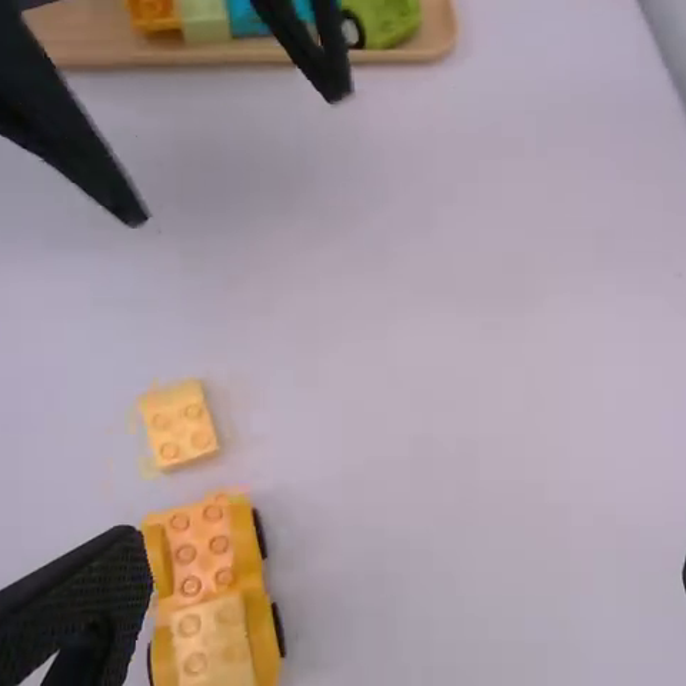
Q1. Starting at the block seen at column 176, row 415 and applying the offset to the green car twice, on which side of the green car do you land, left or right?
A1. Right

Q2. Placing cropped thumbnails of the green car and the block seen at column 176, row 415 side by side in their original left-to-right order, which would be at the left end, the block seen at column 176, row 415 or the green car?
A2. The block

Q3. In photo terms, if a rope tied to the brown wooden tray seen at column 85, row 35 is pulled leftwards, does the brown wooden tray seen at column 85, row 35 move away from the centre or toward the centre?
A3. Away from the centre

